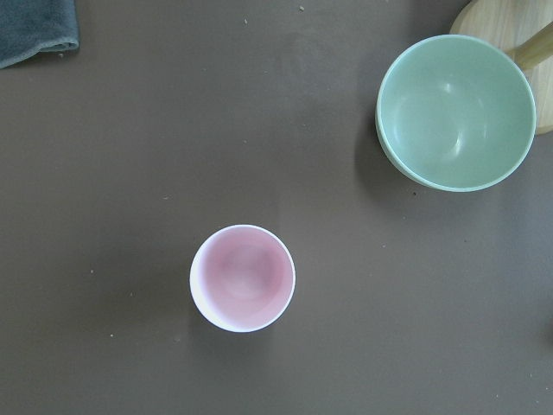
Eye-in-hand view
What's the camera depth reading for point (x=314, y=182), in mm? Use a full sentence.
Along the camera's viewing axis, point (x=314, y=182) is 379 mm out.

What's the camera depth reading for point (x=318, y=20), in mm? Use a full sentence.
Along the camera's viewing axis, point (x=318, y=20) is 392 mm out.

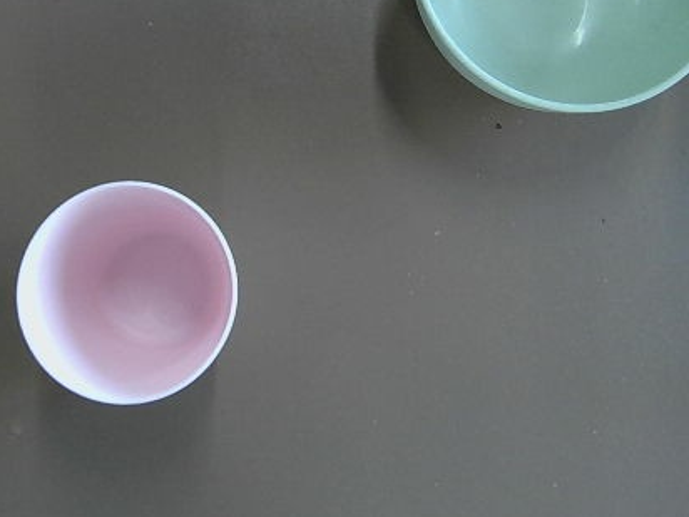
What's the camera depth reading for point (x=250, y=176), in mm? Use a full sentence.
Along the camera's viewing axis, point (x=250, y=176) is 351 mm out.

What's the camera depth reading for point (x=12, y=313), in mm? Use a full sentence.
Along the camera's viewing axis, point (x=12, y=313) is 339 mm out.

